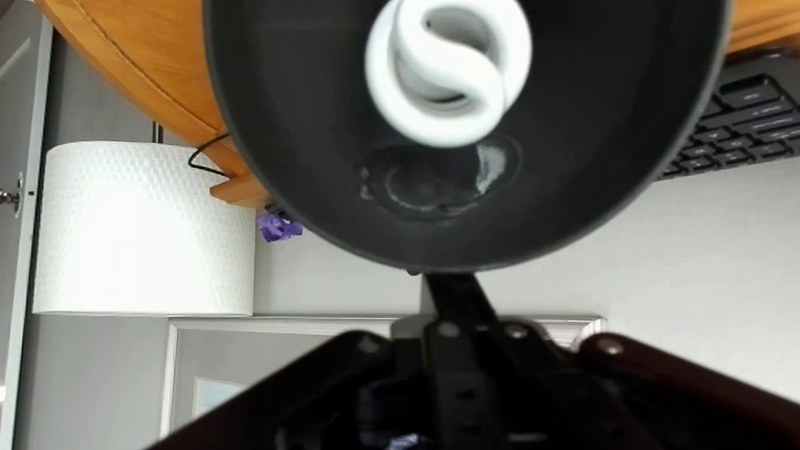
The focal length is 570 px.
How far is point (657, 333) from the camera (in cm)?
51.6
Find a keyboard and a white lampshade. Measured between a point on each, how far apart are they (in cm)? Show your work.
Keyboard: pixel (770, 114), depth ≈ 29.2 cm
White lampshade: pixel (143, 241), depth ≈ 76.7 cm
Gap across the image ≈ 48.5 cm
Depth gap = 76.7 - 29.2 = 47.5 cm
Distance = sqrt(gap across the image^2 + depth gap^2) = sqrt(48.5^2 + 47.5^2) = 67.9 cm
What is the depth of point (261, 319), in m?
0.96
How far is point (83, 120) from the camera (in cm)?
199.4
